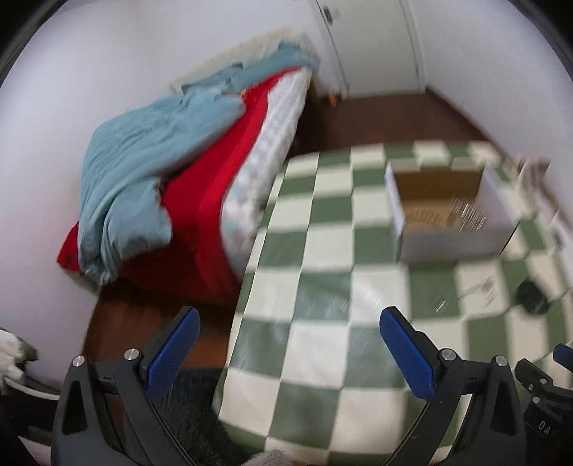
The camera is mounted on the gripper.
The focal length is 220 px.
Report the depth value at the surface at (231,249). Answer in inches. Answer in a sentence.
The range from the camera to the surface at (231,249) is 17.6 inches.

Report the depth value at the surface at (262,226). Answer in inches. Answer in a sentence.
The range from the camera to the surface at (262,226) is 16.2 inches.

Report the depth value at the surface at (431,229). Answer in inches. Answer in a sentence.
The range from the camera to the surface at (431,229) is 8.3 inches.

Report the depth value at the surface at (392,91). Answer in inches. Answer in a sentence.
The range from the camera to the surface at (392,91) is 66.2 inches.

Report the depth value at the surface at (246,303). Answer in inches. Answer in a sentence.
The range from the camera to the surface at (246,303) is 12.6 inches.

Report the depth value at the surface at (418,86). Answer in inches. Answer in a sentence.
The range from the camera to the surface at (418,86) is 60.3 inches.

